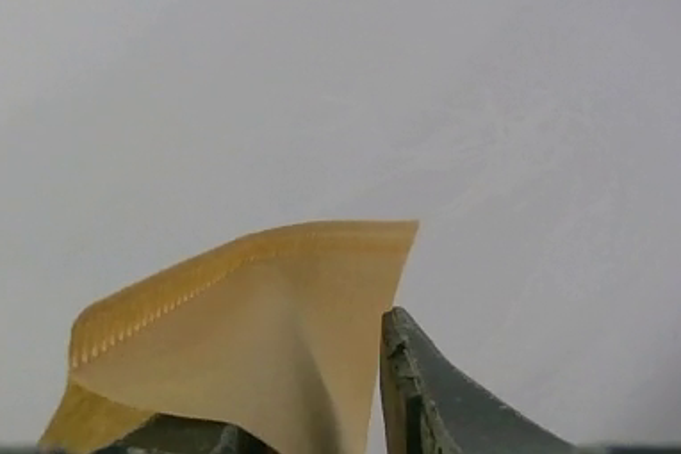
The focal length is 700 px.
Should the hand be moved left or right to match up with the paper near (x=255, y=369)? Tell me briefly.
In this image, the paper near (x=255, y=369) sits on the gripper's left.
